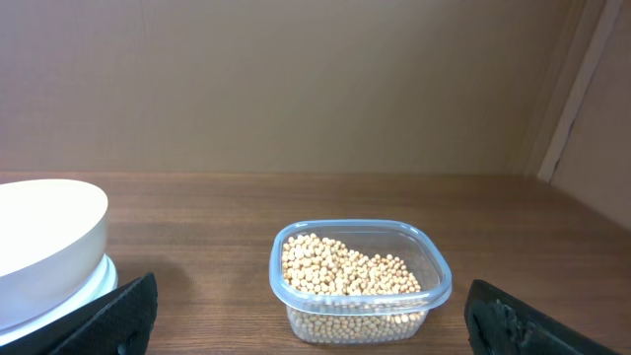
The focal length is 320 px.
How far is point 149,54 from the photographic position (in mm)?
527

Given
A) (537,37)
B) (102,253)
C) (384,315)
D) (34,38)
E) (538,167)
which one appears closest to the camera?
(384,315)

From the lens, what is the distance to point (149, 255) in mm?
393

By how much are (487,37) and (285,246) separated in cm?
52.2

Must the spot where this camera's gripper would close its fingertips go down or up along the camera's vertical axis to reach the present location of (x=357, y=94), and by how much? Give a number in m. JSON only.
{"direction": "up", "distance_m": 0.186}

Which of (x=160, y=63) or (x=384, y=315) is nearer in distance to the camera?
(x=384, y=315)

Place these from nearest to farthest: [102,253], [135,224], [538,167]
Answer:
[102,253] → [135,224] → [538,167]

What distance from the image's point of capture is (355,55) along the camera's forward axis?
55.5cm

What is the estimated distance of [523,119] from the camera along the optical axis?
63.3 cm

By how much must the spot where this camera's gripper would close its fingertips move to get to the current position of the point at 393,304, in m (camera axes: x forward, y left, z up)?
(0.154, -0.064, -0.065)

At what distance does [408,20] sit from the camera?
53.8 centimetres

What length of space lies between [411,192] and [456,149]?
0.155 meters

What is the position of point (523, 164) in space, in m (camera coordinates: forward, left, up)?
(0.676, -0.449, 0.027)

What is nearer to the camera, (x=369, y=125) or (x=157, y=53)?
(x=157, y=53)

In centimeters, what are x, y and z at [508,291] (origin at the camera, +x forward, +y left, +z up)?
(36.3, -22.5, -13.1)

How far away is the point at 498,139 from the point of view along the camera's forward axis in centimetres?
64.8

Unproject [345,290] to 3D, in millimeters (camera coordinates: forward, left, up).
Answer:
(272, -28, -97)

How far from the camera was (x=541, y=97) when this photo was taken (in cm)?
61.6

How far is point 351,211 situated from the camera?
51.2cm

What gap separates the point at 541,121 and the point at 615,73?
129 millimetres

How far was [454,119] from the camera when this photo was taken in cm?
62.1

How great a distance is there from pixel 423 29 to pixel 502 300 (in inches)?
22.25

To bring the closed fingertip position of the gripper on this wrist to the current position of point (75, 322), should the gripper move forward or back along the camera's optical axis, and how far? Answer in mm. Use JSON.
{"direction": "back", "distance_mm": 30}

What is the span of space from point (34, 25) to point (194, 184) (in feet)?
1.135

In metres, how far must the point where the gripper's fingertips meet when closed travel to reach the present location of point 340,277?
0.198

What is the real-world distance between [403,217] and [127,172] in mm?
514

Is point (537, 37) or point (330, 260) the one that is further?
point (537, 37)
